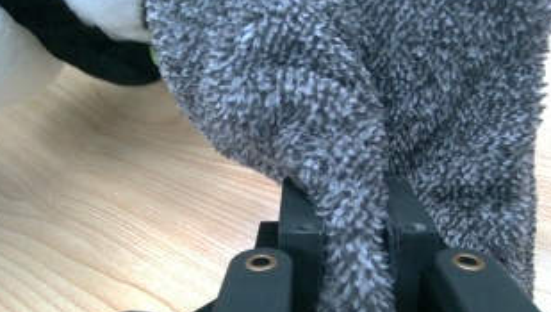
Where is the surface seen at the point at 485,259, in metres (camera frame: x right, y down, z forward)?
(0.039, 0.019, 0.067)

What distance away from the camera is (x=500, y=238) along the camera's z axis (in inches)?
3.42

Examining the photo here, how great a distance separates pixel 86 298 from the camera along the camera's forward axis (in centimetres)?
20.6

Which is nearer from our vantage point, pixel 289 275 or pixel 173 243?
pixel 289 275

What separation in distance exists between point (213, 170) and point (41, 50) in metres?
0.107

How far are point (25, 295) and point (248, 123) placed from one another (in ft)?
0.668

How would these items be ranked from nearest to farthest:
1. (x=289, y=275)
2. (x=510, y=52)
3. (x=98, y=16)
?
(x=289, y=275) → (x=510, y=52) → (x=98, y=16)

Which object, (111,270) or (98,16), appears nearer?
(98,16)

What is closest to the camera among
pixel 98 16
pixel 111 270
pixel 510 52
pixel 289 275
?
pixel 289 275

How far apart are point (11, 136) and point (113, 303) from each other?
6.99 inches

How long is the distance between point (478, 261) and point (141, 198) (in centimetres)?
20.3

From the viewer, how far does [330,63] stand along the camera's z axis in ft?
0.272

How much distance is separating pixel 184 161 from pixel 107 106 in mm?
93

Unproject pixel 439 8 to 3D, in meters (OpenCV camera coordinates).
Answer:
(0.037, -0.033, 0.086)

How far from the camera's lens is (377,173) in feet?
0.267

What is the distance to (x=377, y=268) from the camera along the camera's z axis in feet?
0.243

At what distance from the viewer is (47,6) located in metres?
0.190

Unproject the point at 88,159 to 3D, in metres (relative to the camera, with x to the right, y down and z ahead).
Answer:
(-0.122, 0.003, 0.266)

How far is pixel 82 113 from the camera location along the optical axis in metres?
0.296

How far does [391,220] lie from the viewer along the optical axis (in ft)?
0.252

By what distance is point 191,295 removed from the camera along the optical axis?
7.47 inches

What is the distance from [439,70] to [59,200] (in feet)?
0.794

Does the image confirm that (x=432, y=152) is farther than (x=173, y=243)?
No
